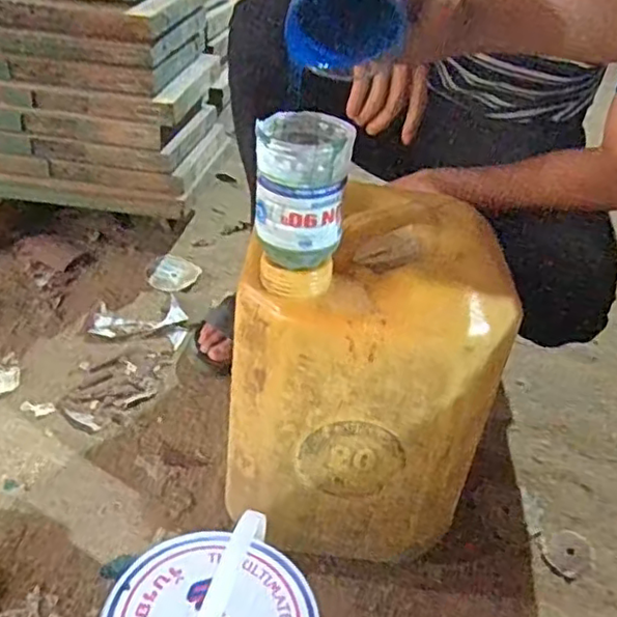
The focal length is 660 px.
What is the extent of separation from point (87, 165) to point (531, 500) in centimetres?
90.2

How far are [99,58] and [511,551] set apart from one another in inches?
37.14

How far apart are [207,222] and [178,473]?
2.037 ft

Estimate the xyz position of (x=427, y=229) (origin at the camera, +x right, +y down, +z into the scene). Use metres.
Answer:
(0.121, -0.080, 0.669)

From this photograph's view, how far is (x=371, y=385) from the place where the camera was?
0.586 m

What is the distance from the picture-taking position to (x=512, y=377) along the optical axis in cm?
107.1

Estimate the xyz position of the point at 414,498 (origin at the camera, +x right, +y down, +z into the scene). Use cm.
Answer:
(10.6, 19.1, 66.3)

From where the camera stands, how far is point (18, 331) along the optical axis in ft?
3.419

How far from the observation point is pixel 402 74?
2.336 ft

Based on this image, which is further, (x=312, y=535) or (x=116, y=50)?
(x=116, y=50)

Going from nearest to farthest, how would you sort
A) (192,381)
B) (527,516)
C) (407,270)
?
(407,270) < (527,516) < (192,381)

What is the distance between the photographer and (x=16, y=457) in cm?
83.7

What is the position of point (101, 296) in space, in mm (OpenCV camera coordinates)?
(-360, -22, 1144)

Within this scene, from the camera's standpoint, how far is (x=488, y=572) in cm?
77.3

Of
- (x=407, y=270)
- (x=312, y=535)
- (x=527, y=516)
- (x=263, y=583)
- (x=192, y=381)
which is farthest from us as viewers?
(x=192, y=381)

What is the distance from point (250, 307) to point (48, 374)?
0.521m

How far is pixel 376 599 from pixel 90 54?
2.968 ft

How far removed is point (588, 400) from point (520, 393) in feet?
0.409

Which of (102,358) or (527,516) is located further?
(102,358)

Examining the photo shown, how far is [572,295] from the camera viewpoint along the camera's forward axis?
0.800m

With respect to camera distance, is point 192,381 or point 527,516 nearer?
point 527,516

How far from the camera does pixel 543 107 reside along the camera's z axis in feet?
3.140

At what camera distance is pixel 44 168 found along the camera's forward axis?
1.210 metres
